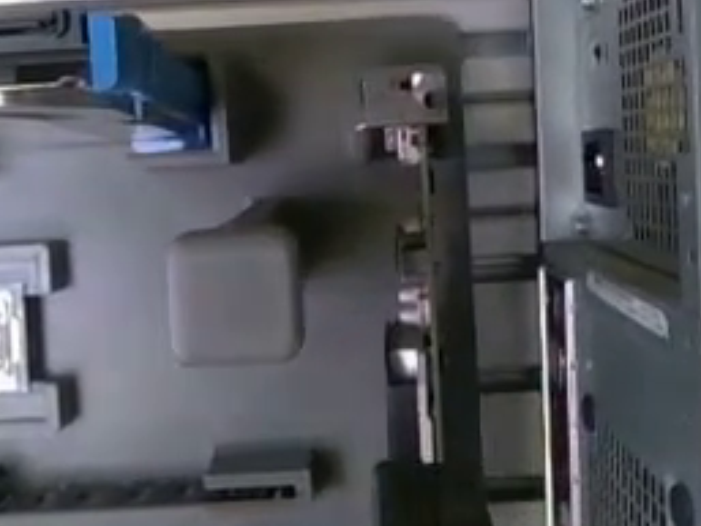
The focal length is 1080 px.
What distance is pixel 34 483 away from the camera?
1.248 ft

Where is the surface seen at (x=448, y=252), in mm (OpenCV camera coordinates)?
(34, -4, 374)

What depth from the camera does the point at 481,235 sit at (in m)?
0.383

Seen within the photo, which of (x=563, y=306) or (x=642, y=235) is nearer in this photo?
(x=642, y=235)

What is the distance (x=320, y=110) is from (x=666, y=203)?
5.31 inches

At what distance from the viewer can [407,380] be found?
12.12 inches

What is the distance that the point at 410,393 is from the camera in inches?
12.09

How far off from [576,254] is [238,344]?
0.135 meters

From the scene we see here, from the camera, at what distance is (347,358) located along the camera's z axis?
1.237ft

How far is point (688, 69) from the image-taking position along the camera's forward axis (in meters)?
0.209

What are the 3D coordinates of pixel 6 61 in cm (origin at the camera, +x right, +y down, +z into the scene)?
(-7.2, -4.2, 22.1)

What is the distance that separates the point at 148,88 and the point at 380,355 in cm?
16.6

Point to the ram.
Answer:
(418, 320)

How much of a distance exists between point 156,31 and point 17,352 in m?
0.119

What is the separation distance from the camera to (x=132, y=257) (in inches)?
14.66

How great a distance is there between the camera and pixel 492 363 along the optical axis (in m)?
0.387
